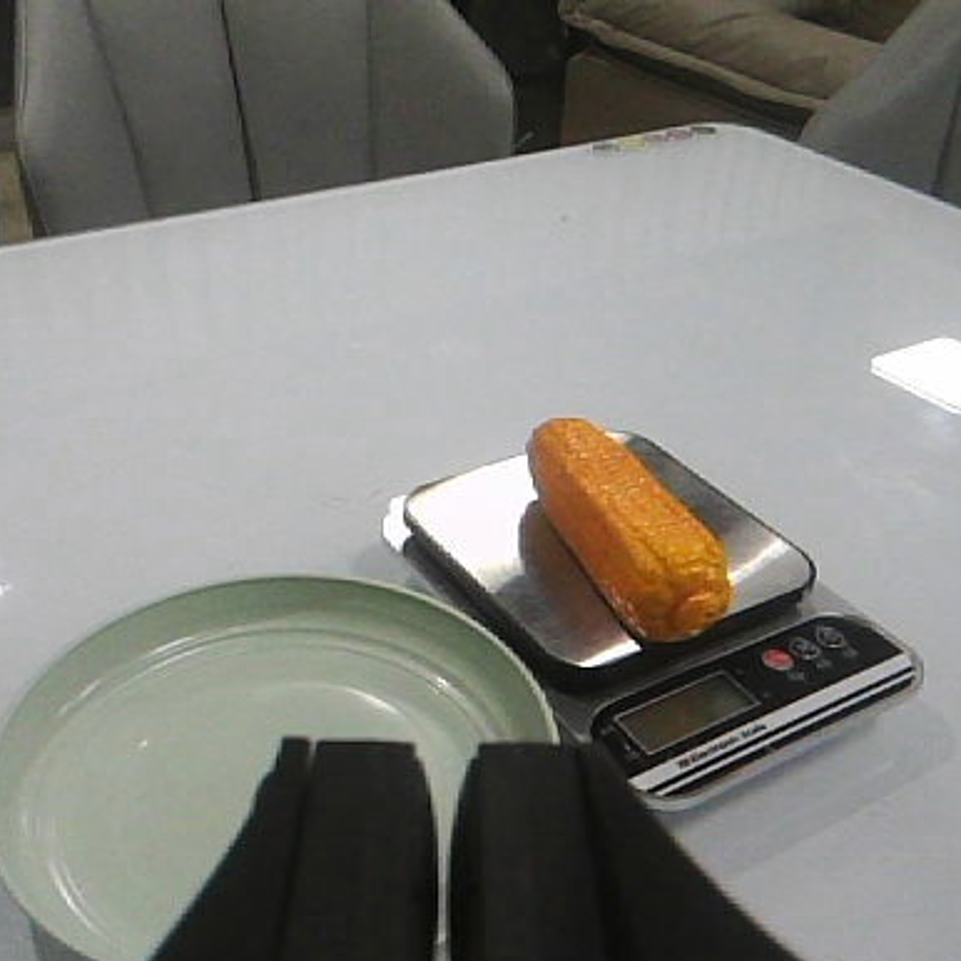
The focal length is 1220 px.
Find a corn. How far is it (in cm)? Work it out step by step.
Position in the image: (658, 566)
Endpoints: (580, 561), (667, 491)
Apparent span = √((667 − 580)² + (561 − 491)²) = 112 px
Actual span ≈ 4.4 cm
Depth = focal length × actual span ÷ apparent span = 1220 × 4.4 ÷ 112 = 47.9 cm
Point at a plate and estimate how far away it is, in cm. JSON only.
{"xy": [128, 765], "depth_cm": 44.3}
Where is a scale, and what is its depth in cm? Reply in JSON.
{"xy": [703, 710], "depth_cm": 45.8}
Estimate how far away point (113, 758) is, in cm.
44.4
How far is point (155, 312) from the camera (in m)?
0.777
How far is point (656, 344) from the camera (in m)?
0.759
